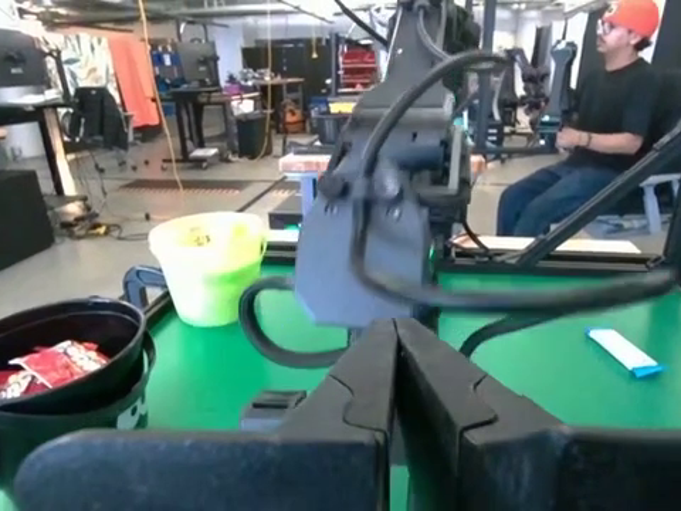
- open gripper how much for the white bucket at pixel (212,270), in inches?
- I'd say 4.7 in.
- From the camera, how far is the black bucket at pixel (101,321), in inches?
- The black bucket at pixel (101,321) sits about 16.5 in away.
- Compute the depth of the white bucket at pixel (212,270) in camera coordinates. Answer in inches.
- About 21.8 in from the camera.
